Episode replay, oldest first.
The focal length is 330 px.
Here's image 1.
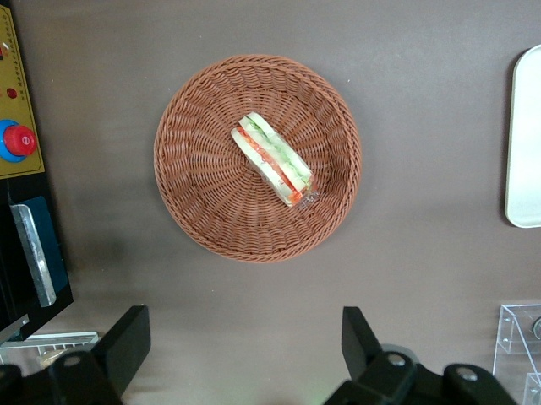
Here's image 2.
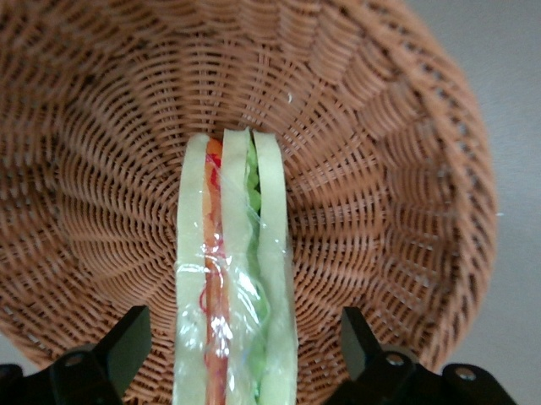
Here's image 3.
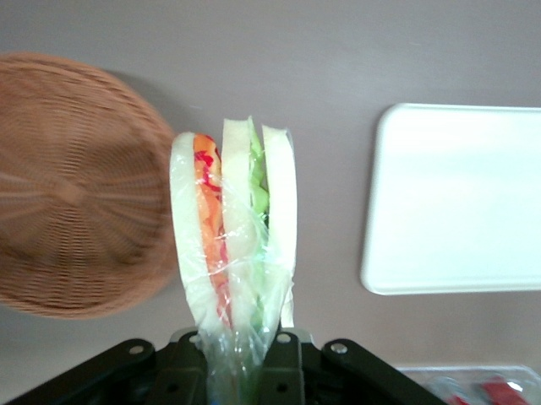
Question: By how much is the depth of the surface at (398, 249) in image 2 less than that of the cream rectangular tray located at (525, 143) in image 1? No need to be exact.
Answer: 291 mm.

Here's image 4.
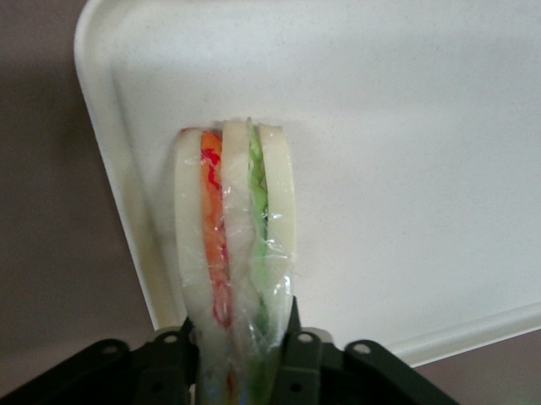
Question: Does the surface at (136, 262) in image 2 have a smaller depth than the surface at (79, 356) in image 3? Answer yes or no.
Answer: Yes.

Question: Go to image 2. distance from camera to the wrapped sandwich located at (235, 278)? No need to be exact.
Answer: 136 mm.

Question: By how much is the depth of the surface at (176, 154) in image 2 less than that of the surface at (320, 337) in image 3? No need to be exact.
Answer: 304 mm.

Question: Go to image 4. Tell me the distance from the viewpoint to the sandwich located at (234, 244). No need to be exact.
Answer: 119 mm.

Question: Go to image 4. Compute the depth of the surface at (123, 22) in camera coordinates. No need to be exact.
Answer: 128 mm.

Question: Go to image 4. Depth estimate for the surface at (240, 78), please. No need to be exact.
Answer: 150 mm.

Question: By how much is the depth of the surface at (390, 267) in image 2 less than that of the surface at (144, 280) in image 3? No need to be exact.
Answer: 193 mm.

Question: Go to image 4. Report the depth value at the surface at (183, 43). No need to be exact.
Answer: 138 mm.

